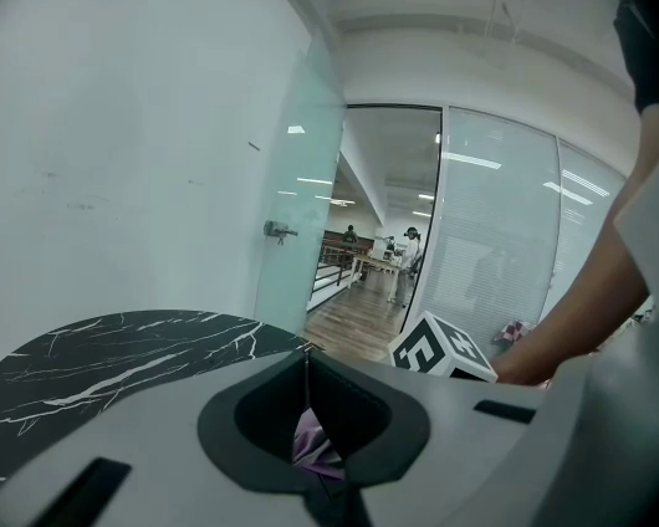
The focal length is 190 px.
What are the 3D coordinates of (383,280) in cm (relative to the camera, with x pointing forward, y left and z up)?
(392.8, -114.5, -35.3)

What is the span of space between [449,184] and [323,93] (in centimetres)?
119.8

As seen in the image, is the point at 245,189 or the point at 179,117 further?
the point at 245,189

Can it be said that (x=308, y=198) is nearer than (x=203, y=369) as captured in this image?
No

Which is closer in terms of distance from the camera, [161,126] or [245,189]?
[161,126]

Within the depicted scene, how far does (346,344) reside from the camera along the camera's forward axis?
223.7 centimetres

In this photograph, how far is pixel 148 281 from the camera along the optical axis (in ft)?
1.605

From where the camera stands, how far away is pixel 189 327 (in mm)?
404

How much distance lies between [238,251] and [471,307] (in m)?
1.693

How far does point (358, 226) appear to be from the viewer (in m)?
3.402

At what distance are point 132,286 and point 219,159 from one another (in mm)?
605

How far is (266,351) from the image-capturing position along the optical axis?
0.423 meters

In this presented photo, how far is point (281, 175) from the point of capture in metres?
1.026

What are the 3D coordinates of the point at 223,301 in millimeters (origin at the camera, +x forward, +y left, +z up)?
(849, 535, -196)

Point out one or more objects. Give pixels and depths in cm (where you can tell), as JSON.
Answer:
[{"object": "corridor", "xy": [373, 279], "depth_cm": 400.5}, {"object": "glass door", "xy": [294, 208]}]

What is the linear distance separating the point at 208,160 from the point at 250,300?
77.4 centimetres

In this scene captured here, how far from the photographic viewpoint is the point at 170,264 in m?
0.566

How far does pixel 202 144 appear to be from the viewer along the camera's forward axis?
0.556 metres
